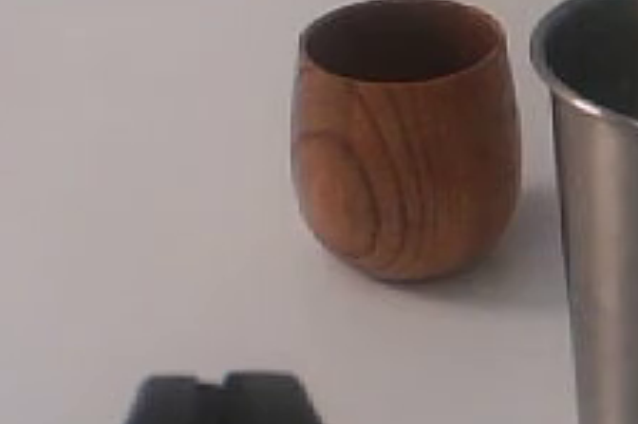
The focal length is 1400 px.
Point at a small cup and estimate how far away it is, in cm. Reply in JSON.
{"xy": [405, 143], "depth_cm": 40.3}
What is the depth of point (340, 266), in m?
0.458
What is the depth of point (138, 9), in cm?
65.9
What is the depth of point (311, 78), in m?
0.410
